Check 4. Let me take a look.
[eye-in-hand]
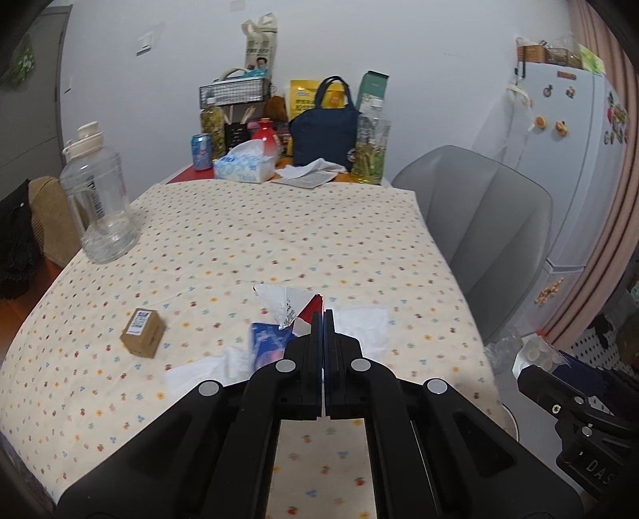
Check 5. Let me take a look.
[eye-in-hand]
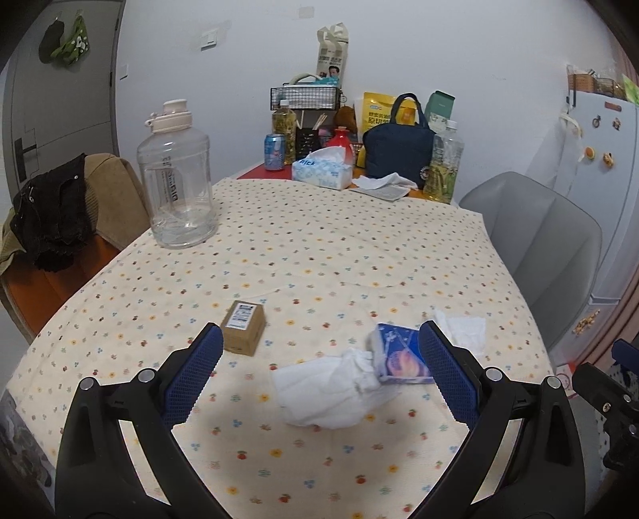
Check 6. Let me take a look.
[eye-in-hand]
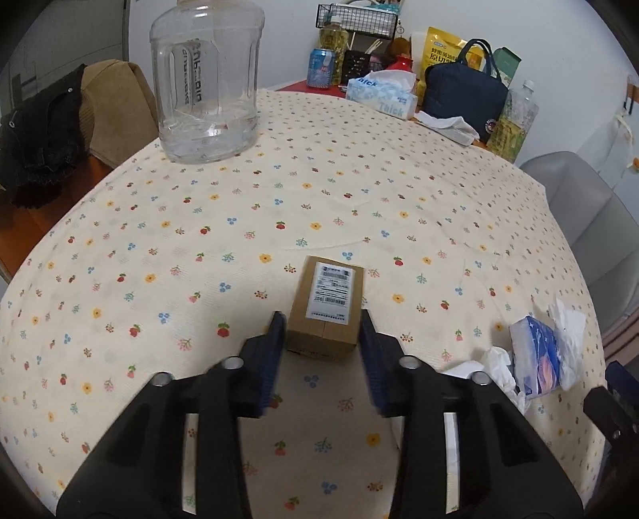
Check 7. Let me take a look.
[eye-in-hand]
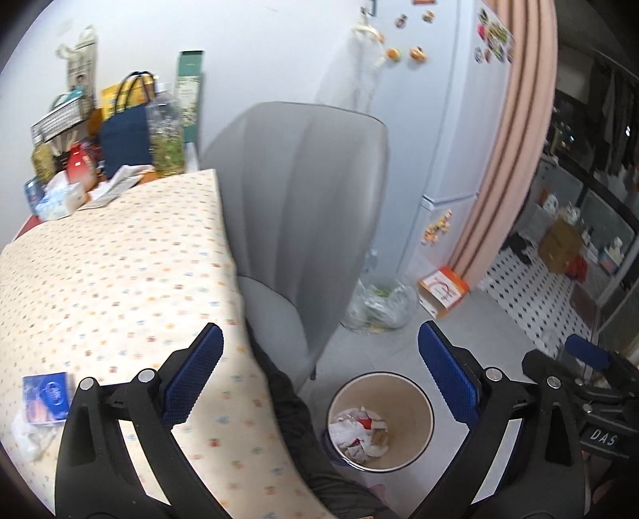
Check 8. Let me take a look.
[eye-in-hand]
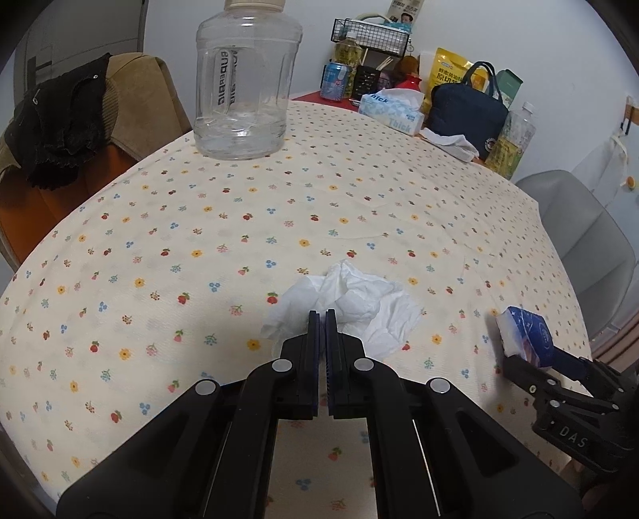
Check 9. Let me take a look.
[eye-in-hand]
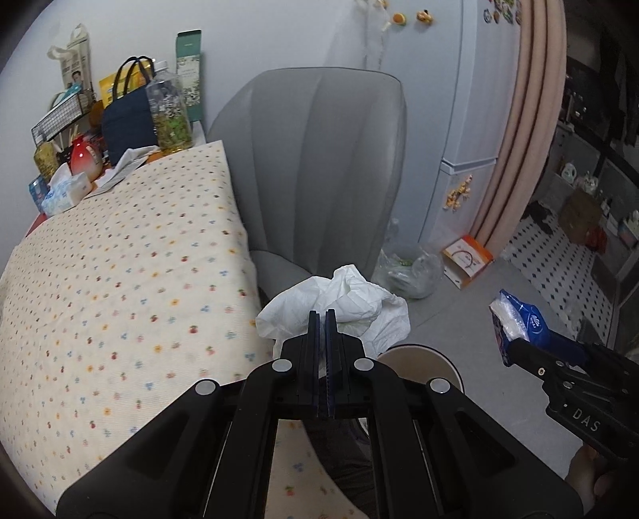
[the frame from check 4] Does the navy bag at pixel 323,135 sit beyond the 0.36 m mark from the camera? Yep.
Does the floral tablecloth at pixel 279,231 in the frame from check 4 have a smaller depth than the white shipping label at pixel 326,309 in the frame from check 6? Nope.
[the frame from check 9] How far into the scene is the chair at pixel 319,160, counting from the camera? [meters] 0.446
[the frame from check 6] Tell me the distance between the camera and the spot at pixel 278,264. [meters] 0.154
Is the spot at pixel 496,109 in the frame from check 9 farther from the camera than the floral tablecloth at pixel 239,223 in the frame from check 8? Yep.
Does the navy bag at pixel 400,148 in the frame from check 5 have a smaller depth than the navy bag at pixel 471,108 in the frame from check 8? Nope.
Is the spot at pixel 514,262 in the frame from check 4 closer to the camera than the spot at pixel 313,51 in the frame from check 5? Yep.
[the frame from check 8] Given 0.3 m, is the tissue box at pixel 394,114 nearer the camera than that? Nope.
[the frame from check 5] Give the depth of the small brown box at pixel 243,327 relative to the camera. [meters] 0.202
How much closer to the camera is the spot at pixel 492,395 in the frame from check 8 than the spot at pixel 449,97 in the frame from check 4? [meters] 0.676
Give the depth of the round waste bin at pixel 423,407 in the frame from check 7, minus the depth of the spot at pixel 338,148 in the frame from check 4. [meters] -0.194
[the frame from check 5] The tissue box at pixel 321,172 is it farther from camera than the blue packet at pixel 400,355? Yep.
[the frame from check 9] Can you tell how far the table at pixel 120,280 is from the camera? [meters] 0.205
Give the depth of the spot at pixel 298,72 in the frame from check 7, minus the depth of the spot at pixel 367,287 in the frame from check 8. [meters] 0.670
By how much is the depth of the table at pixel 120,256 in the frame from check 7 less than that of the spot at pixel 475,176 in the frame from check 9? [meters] 0.593
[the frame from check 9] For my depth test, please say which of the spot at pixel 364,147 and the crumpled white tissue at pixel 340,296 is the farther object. spot at pixel 364,147
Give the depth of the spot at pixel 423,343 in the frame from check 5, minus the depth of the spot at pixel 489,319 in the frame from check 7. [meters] -1.032
